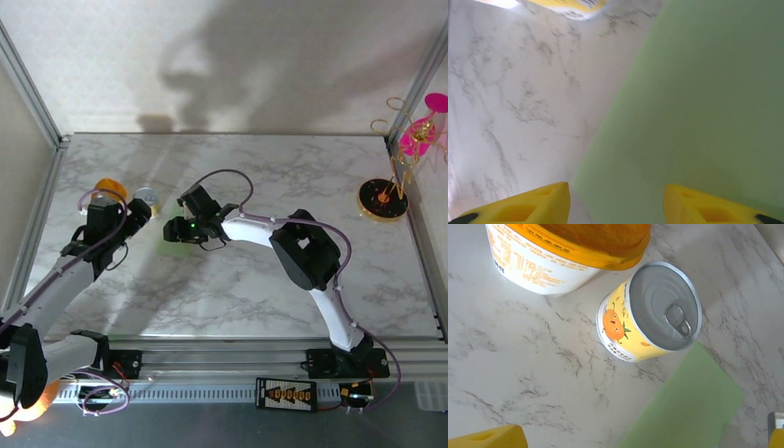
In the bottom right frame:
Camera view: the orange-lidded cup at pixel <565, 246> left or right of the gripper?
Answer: In the photo, the orange-lidded cup at pixel <565, 246> is found to the left of the gripper.
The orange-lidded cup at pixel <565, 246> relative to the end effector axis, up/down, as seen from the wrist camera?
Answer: In the wrist view, the vertical jog that puts the tool tip in line with the orange-lidded cup at pixel <565, 246> is 6.6 centimeters up.
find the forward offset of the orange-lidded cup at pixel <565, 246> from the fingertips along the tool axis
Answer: Depth-wise, along the approach, the orange-lidded cup at pixel <565, 246> lies in front of the fingers by 5.8 centimeters.
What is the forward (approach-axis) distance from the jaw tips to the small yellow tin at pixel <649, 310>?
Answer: The approach depth from the fingertips to the small yellow tin at pixel <649, 310> is about 11.3 centimeters.
